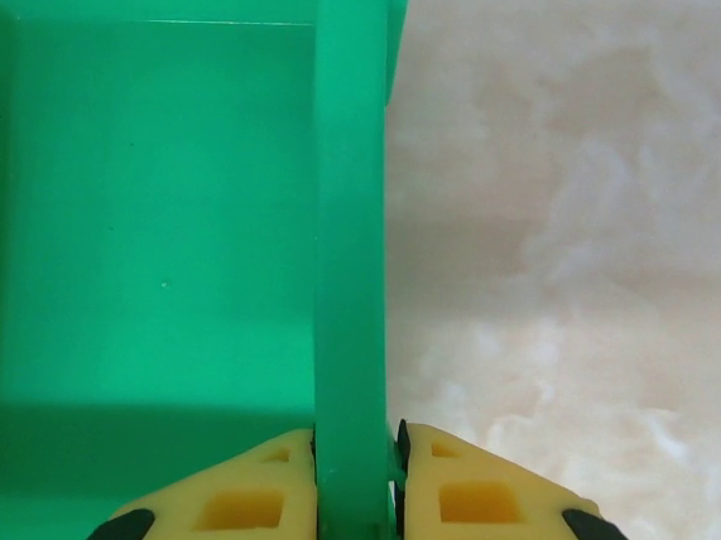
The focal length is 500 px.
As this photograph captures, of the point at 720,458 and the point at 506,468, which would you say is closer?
the point at 506,468

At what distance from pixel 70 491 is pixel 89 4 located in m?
0.141

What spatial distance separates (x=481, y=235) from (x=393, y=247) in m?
0.027

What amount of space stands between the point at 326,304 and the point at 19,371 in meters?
0.123

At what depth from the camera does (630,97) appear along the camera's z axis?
0.491 feet

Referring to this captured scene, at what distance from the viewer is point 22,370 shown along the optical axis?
145 mm

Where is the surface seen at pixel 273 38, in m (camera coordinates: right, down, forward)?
(-0.026, -0.069, 0.146)

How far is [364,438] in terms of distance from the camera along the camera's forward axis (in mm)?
71

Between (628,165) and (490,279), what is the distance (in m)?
0.054

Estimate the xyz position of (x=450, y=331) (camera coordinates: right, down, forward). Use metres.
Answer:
(0.027, 0.018, 0.149)

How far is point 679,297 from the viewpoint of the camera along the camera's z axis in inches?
5.86

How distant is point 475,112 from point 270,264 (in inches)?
3.01

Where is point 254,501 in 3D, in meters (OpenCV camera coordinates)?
(-0.015, 0.033, 0.071)

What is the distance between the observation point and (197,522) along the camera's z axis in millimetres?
62

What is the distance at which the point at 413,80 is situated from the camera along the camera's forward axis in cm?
15.0

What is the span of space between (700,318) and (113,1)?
0.635ft

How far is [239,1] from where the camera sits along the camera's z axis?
136mm

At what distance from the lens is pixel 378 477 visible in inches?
2.79

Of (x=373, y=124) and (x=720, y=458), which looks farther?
(x=720, y=458)

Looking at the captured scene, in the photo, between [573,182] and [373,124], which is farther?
[573,182]

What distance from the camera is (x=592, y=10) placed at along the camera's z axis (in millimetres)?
150
